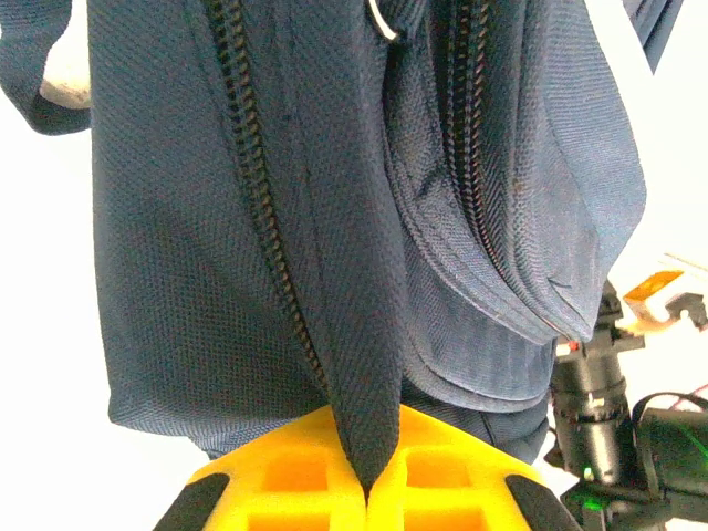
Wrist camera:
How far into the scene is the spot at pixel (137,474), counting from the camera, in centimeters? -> 29.3 centimeters
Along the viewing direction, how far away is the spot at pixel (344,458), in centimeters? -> 6.9 centimeters
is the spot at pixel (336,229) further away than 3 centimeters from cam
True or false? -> true
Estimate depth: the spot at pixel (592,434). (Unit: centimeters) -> 31.9 centimeters
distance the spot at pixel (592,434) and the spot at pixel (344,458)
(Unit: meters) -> 0.322 meters
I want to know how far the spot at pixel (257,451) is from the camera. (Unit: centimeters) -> 7.0 centimeters
